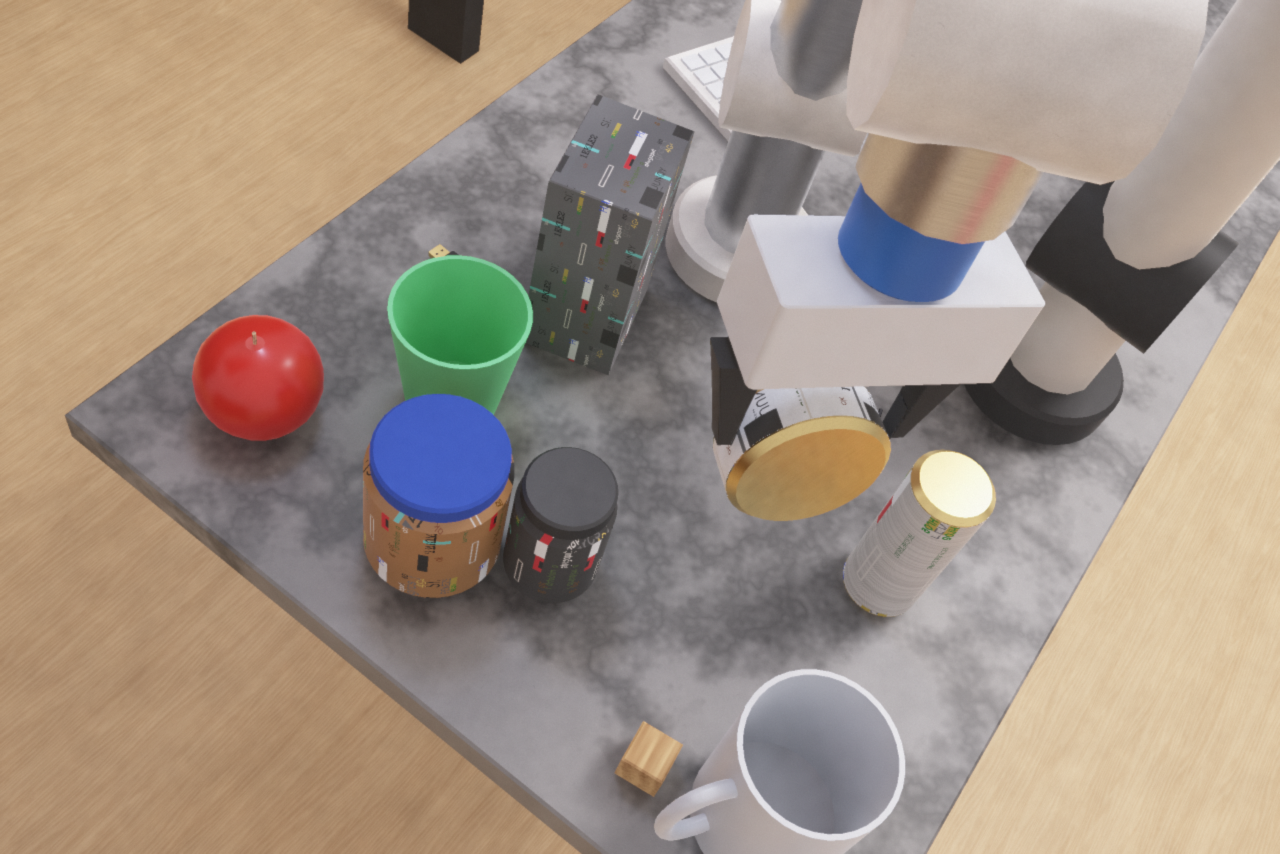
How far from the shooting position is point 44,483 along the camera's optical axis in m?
1.540

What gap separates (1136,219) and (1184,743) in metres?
1.110

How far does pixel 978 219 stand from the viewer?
0.461 m

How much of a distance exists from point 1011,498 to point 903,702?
193 mm

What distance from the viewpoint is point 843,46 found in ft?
2.410

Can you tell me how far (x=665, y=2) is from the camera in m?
1.138

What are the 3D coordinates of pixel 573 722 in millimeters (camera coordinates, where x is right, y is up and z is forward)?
(-40, -179, 743)

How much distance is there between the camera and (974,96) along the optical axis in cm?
40.9

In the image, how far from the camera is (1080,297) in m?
0.835

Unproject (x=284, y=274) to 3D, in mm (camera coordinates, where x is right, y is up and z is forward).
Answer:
(-256, 110, 886)

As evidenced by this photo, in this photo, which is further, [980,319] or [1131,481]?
[1131,481]

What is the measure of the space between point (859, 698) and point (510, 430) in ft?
1.022

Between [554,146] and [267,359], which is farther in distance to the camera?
[554,146]

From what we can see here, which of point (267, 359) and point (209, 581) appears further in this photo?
point (209, 581)

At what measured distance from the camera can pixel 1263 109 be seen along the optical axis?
0.663 m

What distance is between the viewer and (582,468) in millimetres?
726

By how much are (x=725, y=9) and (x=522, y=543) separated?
2.092 feet

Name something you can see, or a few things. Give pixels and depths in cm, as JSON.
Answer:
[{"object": "can", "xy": [918, 532], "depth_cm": 73.4}]
